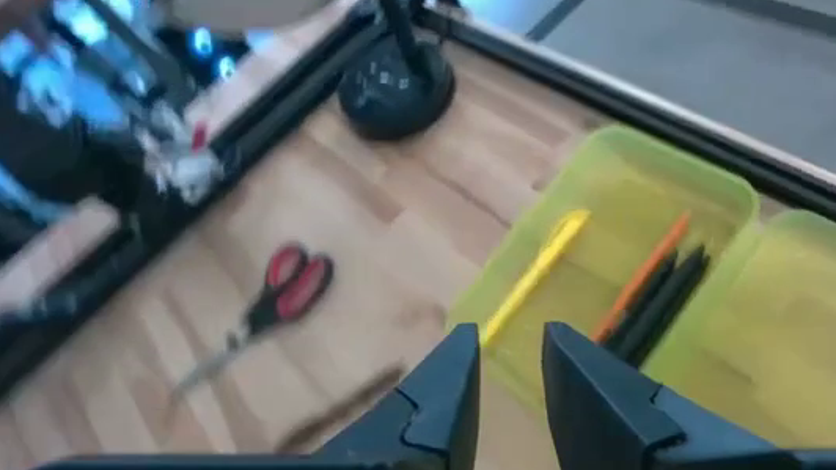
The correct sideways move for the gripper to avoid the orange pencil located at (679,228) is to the left.
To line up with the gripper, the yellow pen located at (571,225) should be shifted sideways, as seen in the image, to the left.
